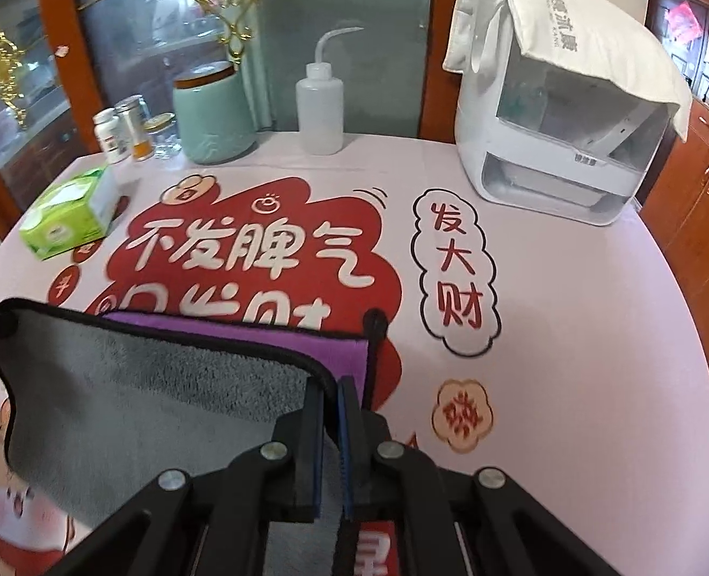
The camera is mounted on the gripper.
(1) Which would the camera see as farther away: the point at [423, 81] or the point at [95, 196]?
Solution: The point at [423, 81] is farther.
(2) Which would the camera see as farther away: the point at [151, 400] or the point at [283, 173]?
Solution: The point at [283, 173] is farther.
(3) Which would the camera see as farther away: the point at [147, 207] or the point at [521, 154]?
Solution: The point at [147, 207] is farther.
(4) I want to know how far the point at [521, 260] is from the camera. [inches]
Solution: I'd estimate 12.9 inches.
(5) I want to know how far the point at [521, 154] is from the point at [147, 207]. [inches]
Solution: Best guess: 18.2 inches.
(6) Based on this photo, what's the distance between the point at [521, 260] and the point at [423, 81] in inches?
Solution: Somewhere around 12.8 inches.
